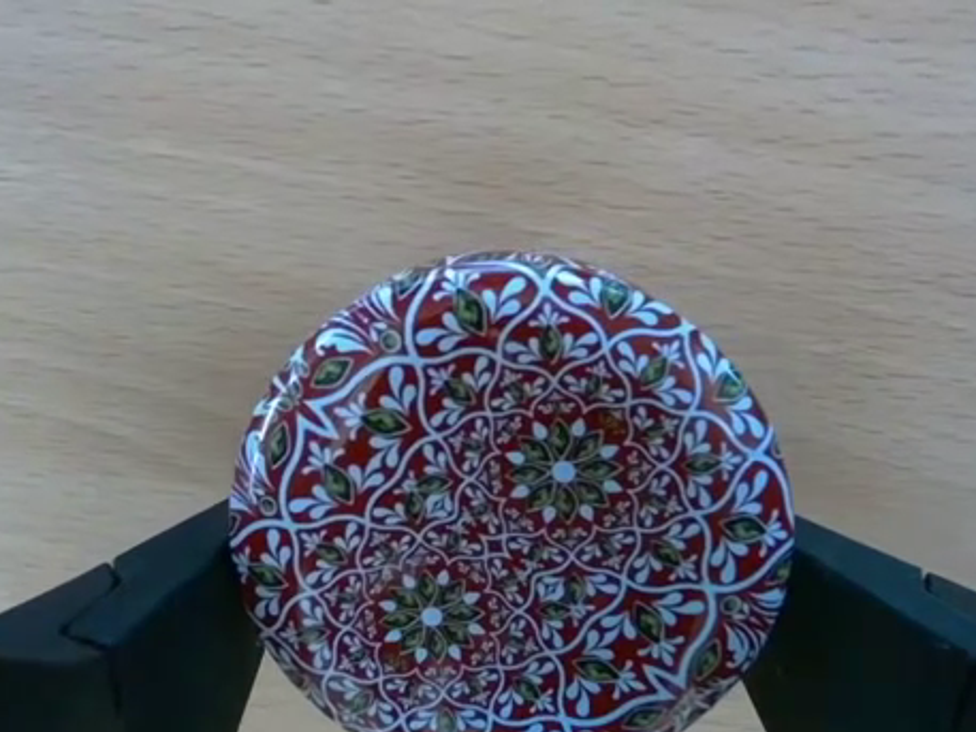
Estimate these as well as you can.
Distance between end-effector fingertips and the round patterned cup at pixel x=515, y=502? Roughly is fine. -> 4 centimetres
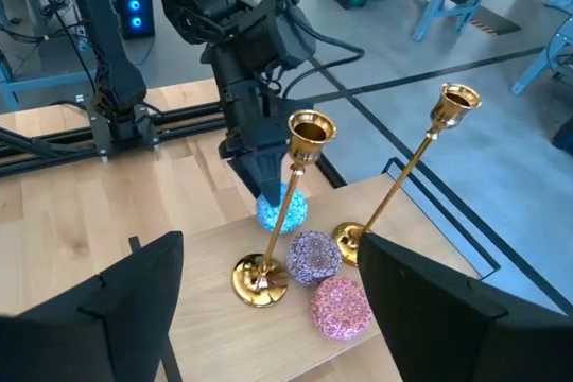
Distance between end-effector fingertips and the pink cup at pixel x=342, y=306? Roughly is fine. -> 29 centimetres
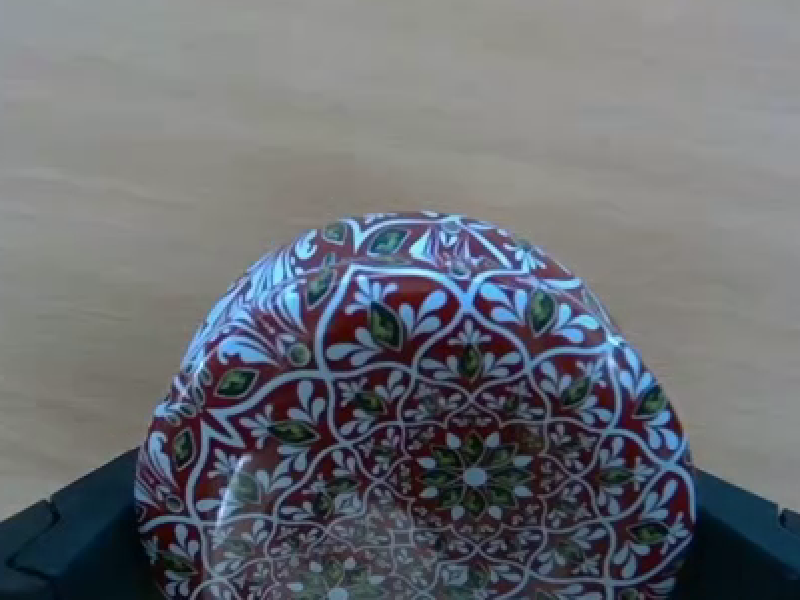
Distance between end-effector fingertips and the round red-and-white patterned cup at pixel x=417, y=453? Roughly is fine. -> 4 centimetres
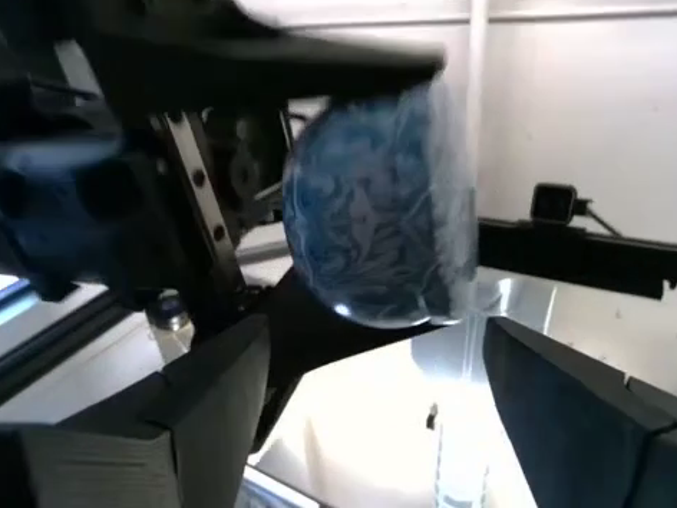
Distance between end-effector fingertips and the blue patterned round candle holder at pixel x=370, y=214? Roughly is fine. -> 3 centimetres
